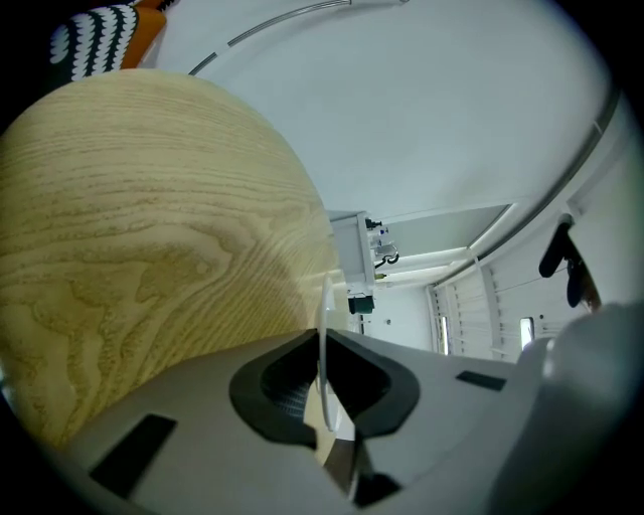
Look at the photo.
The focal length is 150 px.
The distance between the camera and the spot at pixel (401, 252) comes out to 6.7 feet.
The distance between the lens and the spot at pixel (365, 323) is 14.5 feet.
The spot at pixel (414, 269) appears at a camera distance of 8.6 feet.
The depth of the spot at pixel (282, 176) is 0.7 feet.
The distance between the lens and the spot at pixel (423, 252) is 6.9 feet.
Between the spot at pixel (303, 129) and the spot at pixel (391, 295), the object deeper in the scene is the spot at pixel (391, 295).
